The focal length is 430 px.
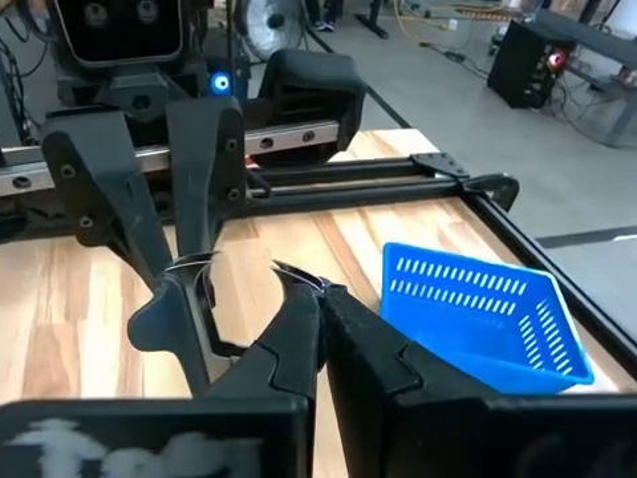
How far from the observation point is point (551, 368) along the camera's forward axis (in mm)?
351

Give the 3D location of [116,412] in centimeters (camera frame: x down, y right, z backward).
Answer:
(1.4, -1.6, -3.4)

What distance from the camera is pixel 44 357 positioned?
1.044ft

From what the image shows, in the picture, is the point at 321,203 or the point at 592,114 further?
the point at 592,114

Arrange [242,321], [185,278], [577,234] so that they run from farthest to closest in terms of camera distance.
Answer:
[577,234], [242,321], [185,278]

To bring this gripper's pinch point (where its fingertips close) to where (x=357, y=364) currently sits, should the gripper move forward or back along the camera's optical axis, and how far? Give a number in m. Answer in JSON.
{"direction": "back", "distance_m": 0.035}

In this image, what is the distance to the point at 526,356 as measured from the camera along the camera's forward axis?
38.3 cm

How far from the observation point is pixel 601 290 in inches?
68.58

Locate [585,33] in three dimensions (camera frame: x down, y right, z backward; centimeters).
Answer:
(-136.3, 177.0, -298.5)

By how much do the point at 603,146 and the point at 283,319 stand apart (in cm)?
328.8

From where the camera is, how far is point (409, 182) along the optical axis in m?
0.556

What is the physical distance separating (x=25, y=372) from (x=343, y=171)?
39.6cm

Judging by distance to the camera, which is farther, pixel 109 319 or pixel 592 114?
pixel 592 114

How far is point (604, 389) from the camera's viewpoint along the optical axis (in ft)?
1.254

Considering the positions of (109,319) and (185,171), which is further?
(109,319)

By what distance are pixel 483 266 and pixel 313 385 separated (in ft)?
1.211

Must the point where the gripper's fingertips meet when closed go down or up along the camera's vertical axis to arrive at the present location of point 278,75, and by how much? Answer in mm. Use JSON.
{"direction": "up", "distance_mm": 91}

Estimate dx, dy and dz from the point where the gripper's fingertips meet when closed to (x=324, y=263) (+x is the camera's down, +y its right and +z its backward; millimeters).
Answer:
(6, 2, -336)

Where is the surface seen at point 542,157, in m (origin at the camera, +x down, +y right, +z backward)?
(-0.471, 1.282, -2.578)

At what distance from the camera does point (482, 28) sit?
443.7cm

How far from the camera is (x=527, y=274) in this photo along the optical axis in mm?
398

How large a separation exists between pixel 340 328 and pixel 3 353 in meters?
0.346

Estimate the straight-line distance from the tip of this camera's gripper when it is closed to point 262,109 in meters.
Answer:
0.118

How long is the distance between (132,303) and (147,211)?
25.7 cm

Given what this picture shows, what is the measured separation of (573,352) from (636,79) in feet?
11.376

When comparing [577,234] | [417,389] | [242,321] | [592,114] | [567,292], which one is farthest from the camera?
[592,114]

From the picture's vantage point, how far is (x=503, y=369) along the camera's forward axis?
1.044ft
